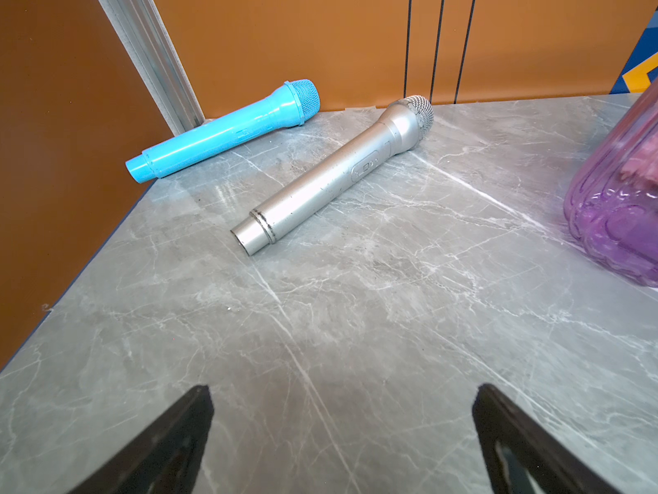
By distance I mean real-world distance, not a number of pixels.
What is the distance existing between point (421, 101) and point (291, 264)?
0.679 feet

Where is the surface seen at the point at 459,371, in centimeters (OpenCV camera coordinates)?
(7.6, 6.8, 15.8)

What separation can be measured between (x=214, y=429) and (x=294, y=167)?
0.238m

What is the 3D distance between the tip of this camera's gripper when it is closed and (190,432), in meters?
0.047

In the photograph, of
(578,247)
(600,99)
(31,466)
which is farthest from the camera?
(600,99)

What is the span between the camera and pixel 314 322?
191 mm

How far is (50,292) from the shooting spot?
0.278 metres

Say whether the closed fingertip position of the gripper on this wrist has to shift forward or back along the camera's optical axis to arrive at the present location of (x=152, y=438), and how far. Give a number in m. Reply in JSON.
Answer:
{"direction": "back", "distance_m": 0.025}

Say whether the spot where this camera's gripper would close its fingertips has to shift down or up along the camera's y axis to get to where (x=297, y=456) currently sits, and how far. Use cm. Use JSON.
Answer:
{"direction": "down", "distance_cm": 5.3}

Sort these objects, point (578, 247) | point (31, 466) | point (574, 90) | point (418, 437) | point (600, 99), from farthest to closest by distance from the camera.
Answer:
point (574, 90) → point (600, 99) → point (578, 247) → point (31, 466) → point (418, 437)

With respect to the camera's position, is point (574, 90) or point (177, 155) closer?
point (177, 155)

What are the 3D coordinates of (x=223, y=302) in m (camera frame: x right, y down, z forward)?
(-0.078, 0.039, 0.213)

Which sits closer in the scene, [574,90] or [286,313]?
[286,313]

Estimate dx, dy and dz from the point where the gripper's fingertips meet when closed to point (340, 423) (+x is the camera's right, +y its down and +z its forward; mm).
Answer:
(1, 41, 56)

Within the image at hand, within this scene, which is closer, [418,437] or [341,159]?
[418,437]

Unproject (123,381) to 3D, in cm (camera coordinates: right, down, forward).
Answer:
(-13.1, 8.1, 18.6)

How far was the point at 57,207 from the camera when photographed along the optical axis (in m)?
0.290

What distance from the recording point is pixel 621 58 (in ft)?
1.082

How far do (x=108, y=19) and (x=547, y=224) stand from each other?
0.515 m

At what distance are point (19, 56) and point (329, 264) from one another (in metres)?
0.324

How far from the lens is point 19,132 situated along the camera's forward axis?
260mm

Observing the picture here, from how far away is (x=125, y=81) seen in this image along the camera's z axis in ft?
1.192

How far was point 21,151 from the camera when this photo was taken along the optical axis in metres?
0.261

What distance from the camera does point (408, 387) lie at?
15.7 centimetres

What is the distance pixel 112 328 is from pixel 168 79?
0.353 metres

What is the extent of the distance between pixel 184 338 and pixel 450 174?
266mm

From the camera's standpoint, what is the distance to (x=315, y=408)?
15.8cm
